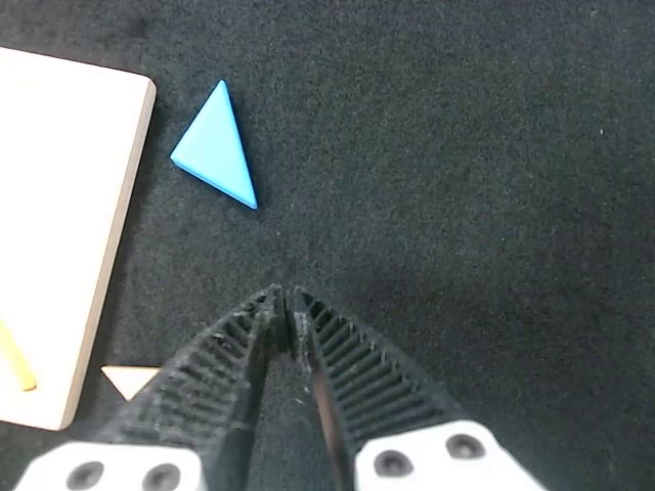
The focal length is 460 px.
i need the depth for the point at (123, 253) 6 in
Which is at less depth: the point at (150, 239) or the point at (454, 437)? the point at (454, 437)
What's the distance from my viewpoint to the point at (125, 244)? 6 in
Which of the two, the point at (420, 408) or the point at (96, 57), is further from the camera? the point at (96, 57)
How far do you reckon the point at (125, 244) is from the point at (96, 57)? 3 in
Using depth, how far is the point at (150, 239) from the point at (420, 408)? 4 in
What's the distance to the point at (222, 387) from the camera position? 4 in
